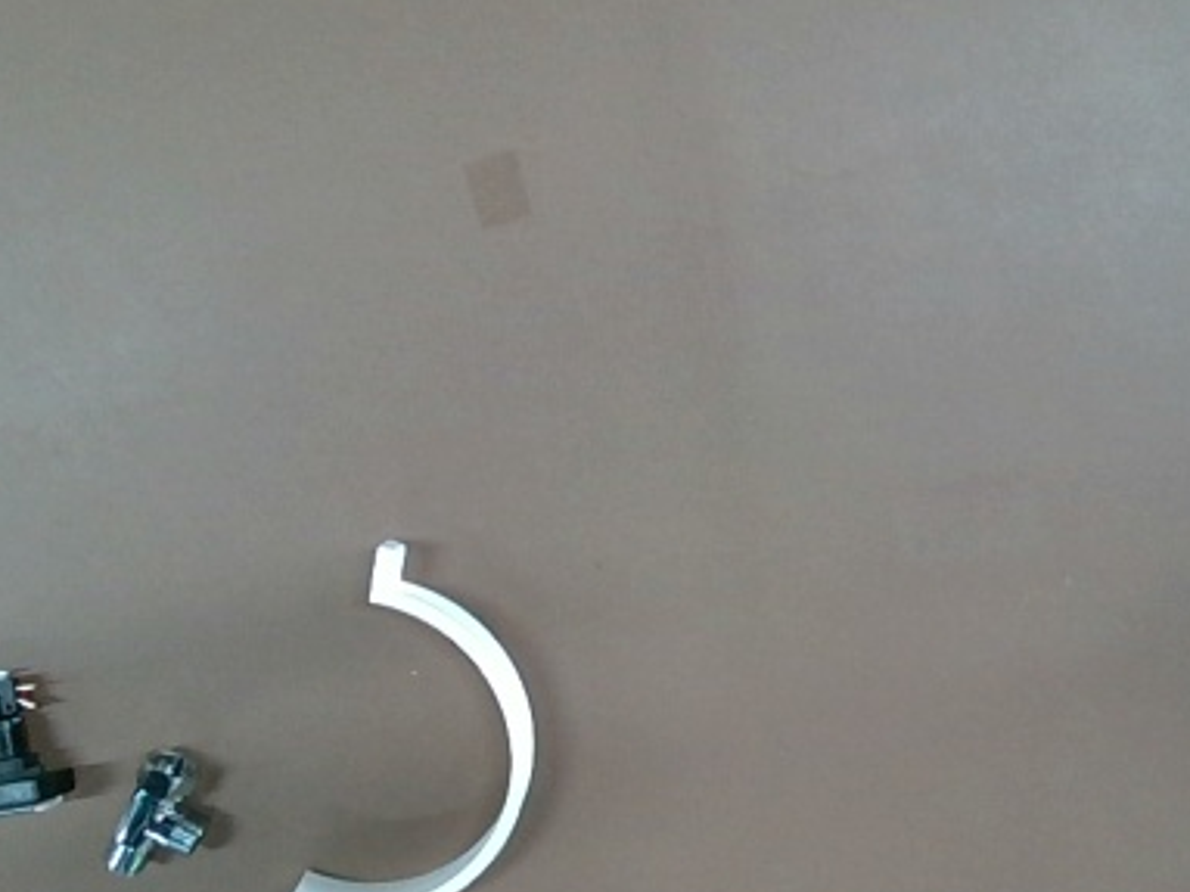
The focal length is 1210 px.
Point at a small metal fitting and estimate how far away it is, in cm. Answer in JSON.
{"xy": [160, 818], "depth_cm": 55.7}
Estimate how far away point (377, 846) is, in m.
0.57
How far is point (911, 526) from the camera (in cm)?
55.7
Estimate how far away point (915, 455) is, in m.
0.55
